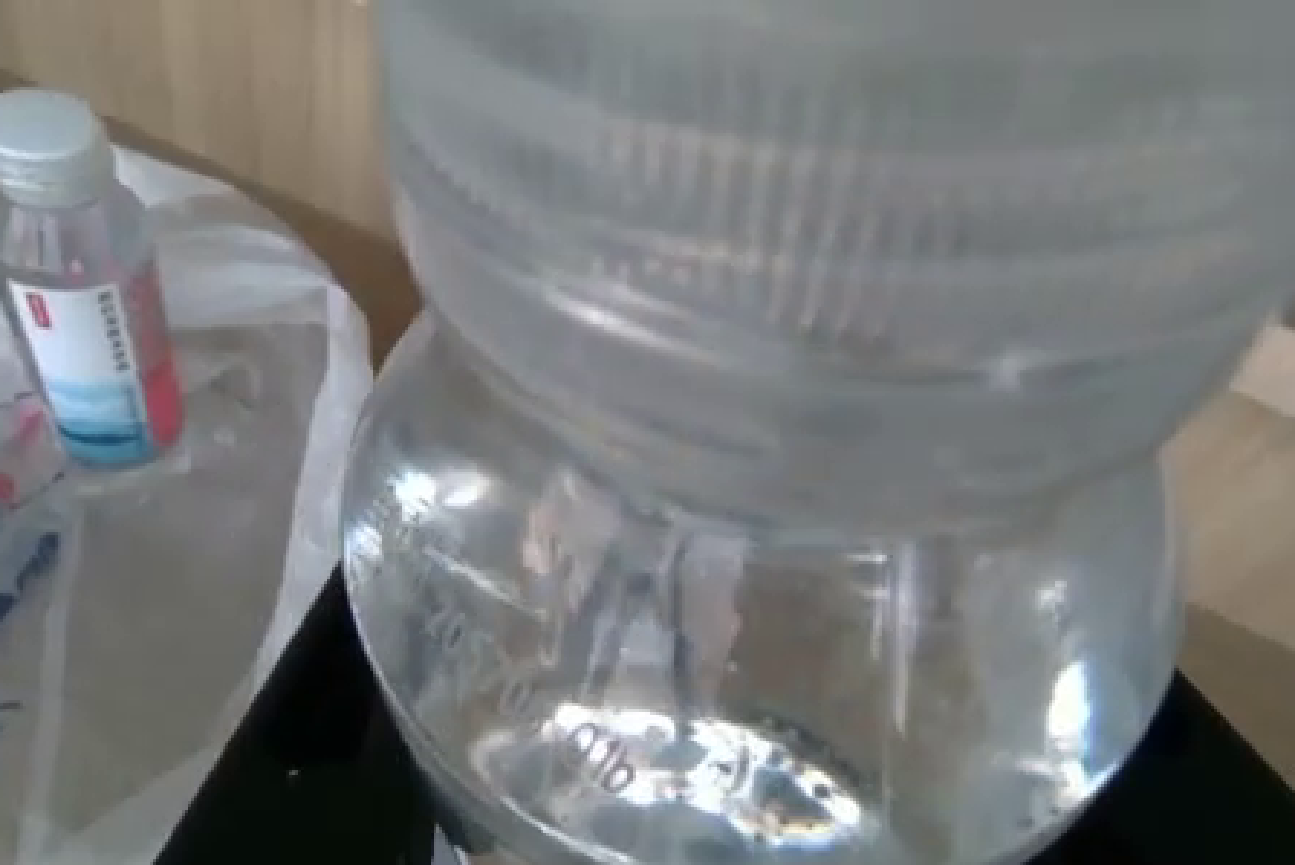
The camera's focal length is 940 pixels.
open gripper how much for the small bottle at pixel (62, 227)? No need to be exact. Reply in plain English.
It measures about 55 millimeters.
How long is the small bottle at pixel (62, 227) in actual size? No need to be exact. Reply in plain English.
Roughly 150 millimeters at its longest.
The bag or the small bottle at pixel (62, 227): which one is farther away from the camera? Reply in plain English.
It's the bag.
